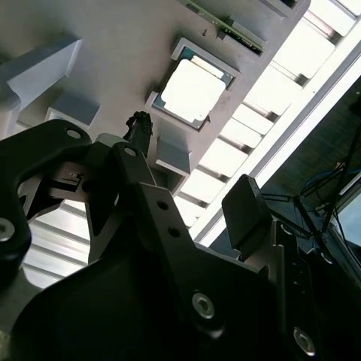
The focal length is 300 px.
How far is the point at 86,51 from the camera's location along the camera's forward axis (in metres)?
0.239

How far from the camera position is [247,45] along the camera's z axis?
221mm

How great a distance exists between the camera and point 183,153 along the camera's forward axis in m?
0.284

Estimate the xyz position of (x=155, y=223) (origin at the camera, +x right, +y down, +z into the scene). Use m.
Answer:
(-0.007, 0.012, 0.083)

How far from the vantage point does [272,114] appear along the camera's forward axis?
283mm

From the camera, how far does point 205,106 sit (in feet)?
0.822

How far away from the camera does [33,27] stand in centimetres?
22.8

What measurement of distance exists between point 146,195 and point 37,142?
0.040m

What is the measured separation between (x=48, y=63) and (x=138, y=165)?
0.119m

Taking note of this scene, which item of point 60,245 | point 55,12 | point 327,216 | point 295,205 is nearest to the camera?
point 55,12

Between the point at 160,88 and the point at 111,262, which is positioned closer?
the point at 111,262

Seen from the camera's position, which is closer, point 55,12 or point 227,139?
point 55,12

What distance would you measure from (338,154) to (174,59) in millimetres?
1244

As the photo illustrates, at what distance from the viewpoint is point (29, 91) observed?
169 millimetres

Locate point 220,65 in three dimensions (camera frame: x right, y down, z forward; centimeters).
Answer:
(3.1, -9.1, 23.6)

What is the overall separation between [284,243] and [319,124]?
4.068ft

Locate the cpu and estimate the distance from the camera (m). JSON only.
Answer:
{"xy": [193, 91], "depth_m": 0.243}

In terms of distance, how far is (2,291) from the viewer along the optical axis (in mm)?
62
